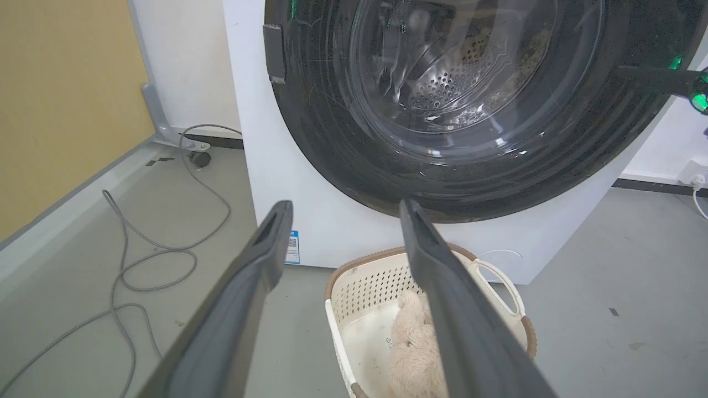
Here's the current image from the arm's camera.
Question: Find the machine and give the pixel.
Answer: (310, 220)

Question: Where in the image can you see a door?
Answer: (332, 143)

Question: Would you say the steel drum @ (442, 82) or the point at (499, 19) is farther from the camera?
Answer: the steel drum @ (442, 82)

